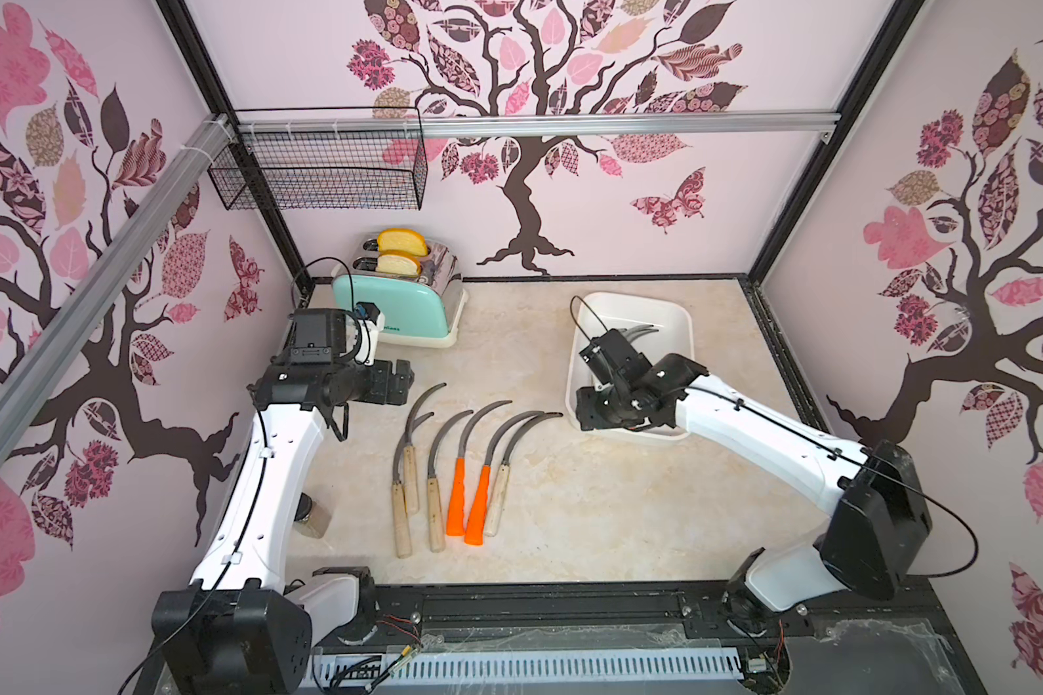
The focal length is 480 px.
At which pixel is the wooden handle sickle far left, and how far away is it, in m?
(403, 530), 0.831 m
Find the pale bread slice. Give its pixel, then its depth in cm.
(396, 263), 99.7 cm
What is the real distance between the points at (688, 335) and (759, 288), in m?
0.392
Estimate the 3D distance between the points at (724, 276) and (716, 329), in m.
0.228
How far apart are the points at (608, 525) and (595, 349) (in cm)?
39.3
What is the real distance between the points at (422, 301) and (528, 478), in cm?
41.4
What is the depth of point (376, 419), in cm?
98.8
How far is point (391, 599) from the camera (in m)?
0.762
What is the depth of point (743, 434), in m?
0.508
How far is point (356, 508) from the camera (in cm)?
87.9
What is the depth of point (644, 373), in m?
0.612
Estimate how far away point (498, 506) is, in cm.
85.2
